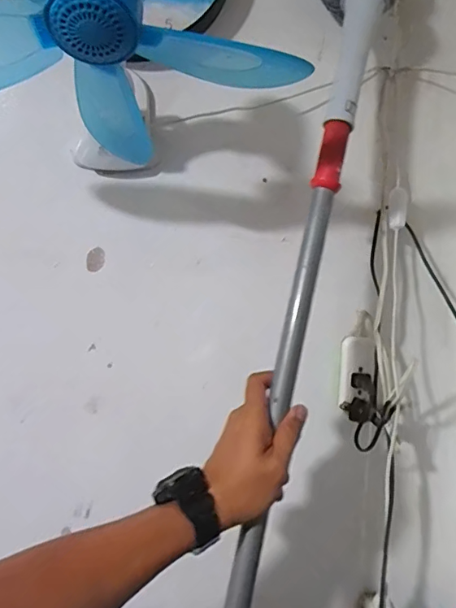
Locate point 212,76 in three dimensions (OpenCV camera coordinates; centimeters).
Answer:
(-1.4, -20.8, 40.0)

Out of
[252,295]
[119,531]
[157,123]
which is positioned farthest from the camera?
[252,295]

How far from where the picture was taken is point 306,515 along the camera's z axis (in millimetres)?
701

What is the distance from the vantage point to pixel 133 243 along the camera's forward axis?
63.0cm

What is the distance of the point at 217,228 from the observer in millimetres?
641

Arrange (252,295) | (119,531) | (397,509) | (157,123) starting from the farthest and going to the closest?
(397,509)
(252,295)
(157,123)
(119,531)

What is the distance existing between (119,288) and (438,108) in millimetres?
533

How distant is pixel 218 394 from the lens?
0.670 metres

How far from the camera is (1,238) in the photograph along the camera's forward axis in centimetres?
61.3

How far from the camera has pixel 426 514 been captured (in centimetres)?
74.4

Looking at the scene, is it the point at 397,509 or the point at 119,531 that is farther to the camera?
the point at 397,509

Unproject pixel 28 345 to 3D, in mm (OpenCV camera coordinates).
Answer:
(-265, 50, 639)

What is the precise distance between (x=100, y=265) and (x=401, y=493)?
535mm

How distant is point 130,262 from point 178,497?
301 mm

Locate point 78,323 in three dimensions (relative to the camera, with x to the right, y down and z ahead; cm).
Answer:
(-20.0, 2.1, 63.6)

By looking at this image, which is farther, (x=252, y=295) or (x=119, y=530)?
(x=252, y=295)

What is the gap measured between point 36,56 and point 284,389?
386 millimetres

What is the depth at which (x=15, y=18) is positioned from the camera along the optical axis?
340 mm

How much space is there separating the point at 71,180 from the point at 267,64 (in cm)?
32.4

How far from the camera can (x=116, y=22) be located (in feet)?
1.072

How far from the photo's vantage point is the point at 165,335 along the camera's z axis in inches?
25.76

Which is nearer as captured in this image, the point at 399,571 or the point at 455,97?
the point at 455,97

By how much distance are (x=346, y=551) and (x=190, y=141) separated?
603 mm
